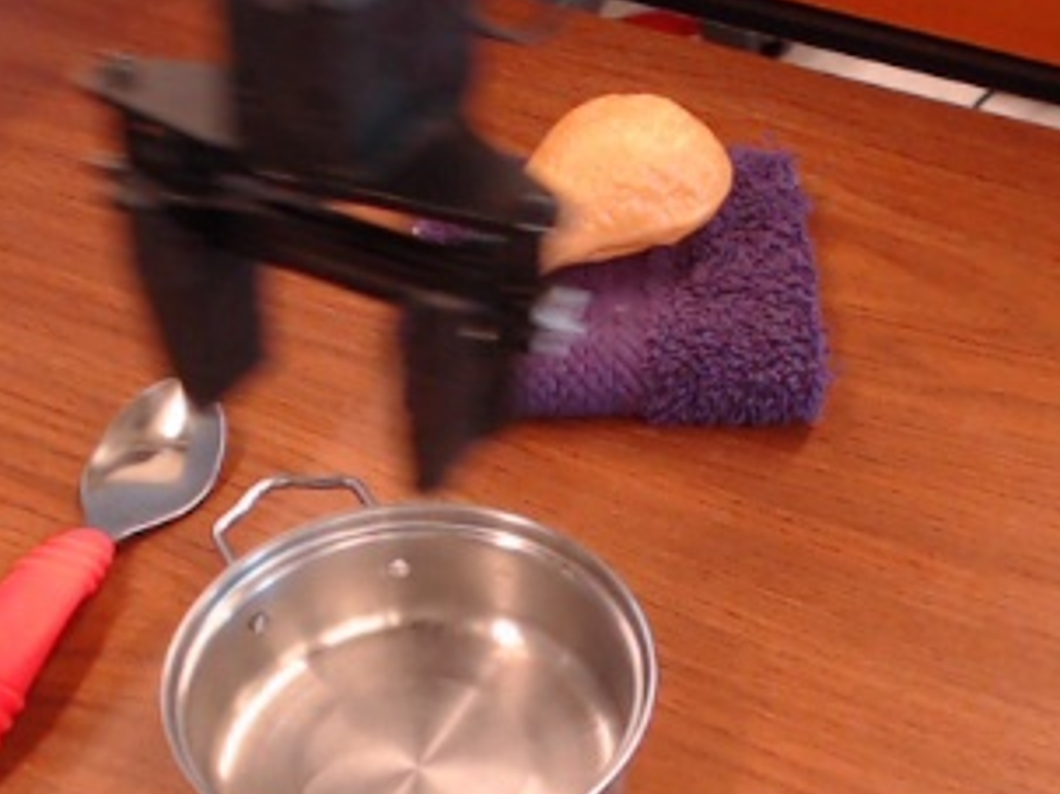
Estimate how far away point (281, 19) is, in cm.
35.8
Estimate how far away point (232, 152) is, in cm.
38.3
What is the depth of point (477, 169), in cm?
37.9
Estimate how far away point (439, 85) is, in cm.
38.9
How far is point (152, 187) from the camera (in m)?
0.399
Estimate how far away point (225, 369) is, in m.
0.433
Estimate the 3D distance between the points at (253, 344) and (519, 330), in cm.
7.9
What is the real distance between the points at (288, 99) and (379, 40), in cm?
1.9
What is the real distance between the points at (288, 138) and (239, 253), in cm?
5.3
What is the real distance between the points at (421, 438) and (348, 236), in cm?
4.0
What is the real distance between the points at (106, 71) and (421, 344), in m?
0.082
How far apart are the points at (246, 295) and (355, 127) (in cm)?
7.2
